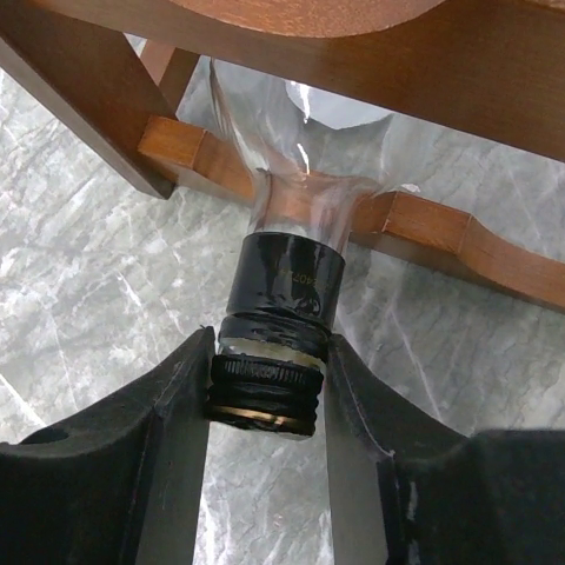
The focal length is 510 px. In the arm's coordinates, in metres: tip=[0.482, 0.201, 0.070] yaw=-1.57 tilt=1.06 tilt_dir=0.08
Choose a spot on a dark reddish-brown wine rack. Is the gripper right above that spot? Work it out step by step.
Dark reddish-brown wine rack: pixel (487, 71)
Spot straight below the gripper: (269, 344)
Offset right in the picture ~ 0.047 m
Offset up in the picture ~ 0.036 m
Picture right, in the arm's axes = (cos(yaw), sin(yaw)) = (cos(-1.57), sin(-1.57)) = (0.001, -1.000)
Picture up, in the arm's axes = (-sin(yaw), cos(yaw)) = (1.000, 0.001)
Move = offset right * picture right + offset up * picture up = 0.047 * (0.001, -1.000) + 0.036 * (1.000, 0.001) = (0.036, -0.047) m
Target = tip + move = (0.482, 0.201) + (0.036, -0.047) = (0.518, 0.154) m
Distance to move = sqrt(0.036**2 + (-0.047)**2) = 0.059 m
Lined up (within 0.02 m)? 0.059 >= 0.02, so no
